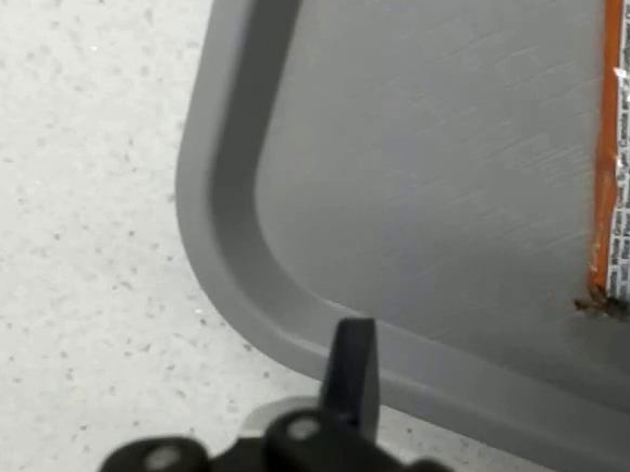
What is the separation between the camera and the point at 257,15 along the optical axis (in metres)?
0.234

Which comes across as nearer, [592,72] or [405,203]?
[592,72]

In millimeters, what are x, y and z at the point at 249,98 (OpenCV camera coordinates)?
(-19, -41, 246)

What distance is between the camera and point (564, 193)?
233mm

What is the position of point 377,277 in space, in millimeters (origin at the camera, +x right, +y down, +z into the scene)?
(20, 14, 258)

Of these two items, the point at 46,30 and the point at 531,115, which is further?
the point at 46,30

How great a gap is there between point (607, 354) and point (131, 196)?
16.5cm

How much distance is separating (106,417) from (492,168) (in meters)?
0.171

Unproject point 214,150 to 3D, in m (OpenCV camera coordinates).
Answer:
(-0.029, -0.026, 0.247)

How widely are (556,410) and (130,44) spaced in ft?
0.587

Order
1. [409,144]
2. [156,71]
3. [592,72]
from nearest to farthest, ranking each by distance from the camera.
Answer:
[592,72] < [409,144] < [156,71]

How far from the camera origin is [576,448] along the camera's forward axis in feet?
0.786

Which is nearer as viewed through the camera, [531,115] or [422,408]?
[531,115]

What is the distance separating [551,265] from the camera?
240 mm

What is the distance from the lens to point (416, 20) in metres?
0.233

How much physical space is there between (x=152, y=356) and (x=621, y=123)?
0.593 feet

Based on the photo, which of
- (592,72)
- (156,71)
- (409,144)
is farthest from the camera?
(156,71)

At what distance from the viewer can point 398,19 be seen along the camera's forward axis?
0.234 m

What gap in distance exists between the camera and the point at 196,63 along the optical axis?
0.259m

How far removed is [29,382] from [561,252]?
20.0 centimetres

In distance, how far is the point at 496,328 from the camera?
9.89 inches

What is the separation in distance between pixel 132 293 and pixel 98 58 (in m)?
0.079

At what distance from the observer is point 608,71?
201 mm
